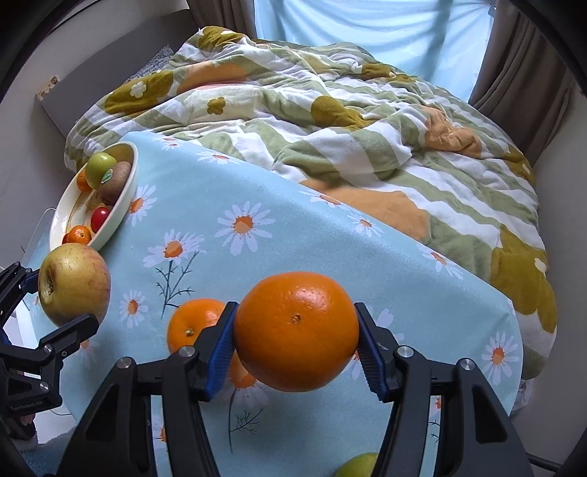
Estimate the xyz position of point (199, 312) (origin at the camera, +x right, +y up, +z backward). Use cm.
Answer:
(-6.1, -4.0, -13.4)

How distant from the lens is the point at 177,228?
0.682 feet

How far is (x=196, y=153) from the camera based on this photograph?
0.842 ft

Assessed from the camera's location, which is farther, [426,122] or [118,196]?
[426,122]

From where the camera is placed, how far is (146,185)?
238 mm

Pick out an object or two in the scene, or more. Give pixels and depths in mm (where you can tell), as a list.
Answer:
- apple [73,284]
- pale blue curtain [367,33]
- rumpled striped quilt [330,121]: 493 mm

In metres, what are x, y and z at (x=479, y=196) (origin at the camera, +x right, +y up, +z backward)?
(0.474, 0.139, -0.420)

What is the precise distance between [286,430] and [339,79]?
96.5 centimetres

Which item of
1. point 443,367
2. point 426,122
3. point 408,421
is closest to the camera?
point 408,421

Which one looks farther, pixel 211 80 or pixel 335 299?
pixel 211 80

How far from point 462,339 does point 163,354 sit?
267 millimetres

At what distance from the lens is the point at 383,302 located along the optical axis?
17.0 centimetres

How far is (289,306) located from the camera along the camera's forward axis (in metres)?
0.09

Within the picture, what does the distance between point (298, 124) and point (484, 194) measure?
0.54 metres

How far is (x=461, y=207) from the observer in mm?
389

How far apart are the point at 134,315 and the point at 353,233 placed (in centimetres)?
22.3

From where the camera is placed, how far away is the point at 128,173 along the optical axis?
8.35 inches

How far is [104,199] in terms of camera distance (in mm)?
198
